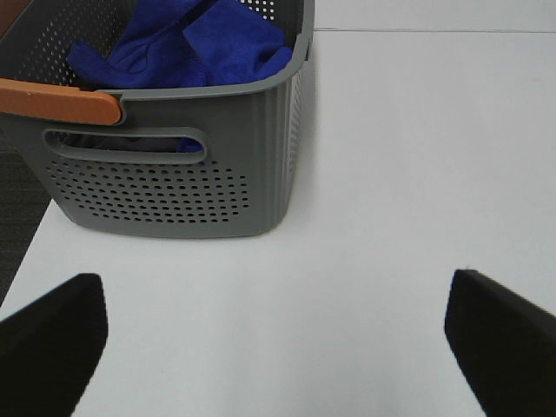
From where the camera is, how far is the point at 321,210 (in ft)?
1.484

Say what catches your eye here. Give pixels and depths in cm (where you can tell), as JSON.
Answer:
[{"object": "orange handle", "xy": [56, 103], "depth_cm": 28.1}, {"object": "grey perforated basket", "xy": [175, 186], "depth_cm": 35.6}, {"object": "royal-blue towel", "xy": [187, 44]}]

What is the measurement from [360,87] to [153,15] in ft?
0.932

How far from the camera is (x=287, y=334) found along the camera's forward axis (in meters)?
0.366

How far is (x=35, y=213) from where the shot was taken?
4.472ft

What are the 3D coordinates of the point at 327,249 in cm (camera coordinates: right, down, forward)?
(5.1, 5.9, 42.1)

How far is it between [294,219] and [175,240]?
4.86 inches

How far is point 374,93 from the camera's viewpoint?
584 mm

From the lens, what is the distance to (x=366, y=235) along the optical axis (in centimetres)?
43.1

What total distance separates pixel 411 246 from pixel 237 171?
194 mm

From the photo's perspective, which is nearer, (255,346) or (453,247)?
(255,346)

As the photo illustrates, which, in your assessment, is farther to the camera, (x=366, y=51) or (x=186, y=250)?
(x=366, y=51)

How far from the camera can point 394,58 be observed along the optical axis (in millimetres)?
638

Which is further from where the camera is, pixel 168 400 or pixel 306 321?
pixel 306 321

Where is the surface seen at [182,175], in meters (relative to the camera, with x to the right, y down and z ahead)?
(-0.075, -0.012, 0.344)

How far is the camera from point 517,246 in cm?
42.0

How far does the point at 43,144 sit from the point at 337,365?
0.288 meters

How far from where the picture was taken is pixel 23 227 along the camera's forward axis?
132.6 cm
